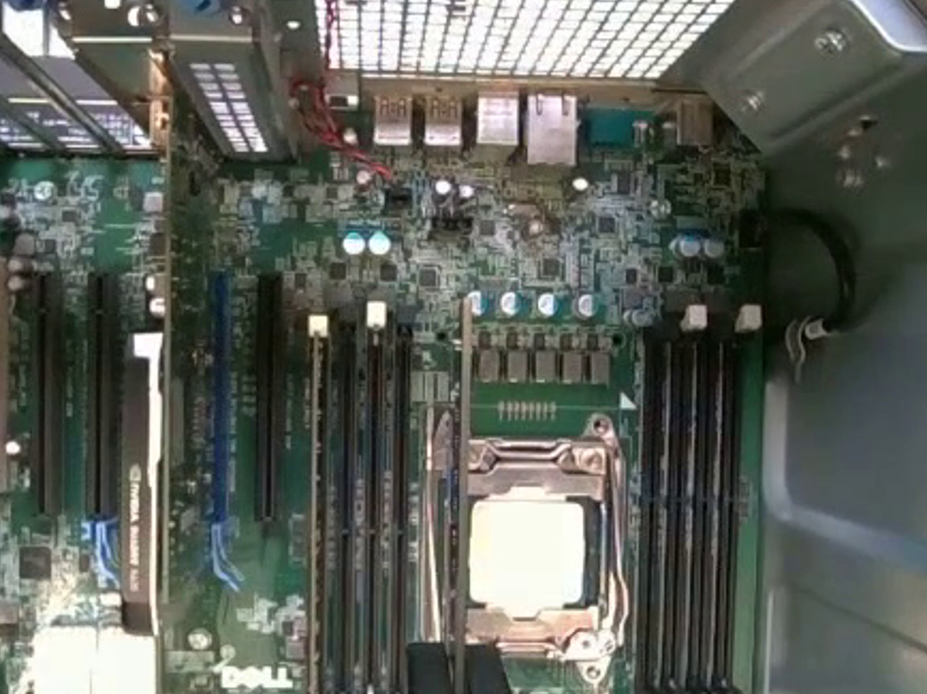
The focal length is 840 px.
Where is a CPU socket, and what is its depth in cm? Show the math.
Location: (545, 545)
Edges: (546, 438), (546, 656)
Size in pixels = 656 - 438 = 218 px
Actual size ≈ 8.2 cm
Depth = focal length · actual size / size in pixels = 840 · 8.2 / 218 = 31.6 cm
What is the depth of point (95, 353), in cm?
30.4
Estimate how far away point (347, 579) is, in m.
0.31
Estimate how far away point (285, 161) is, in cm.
30.9
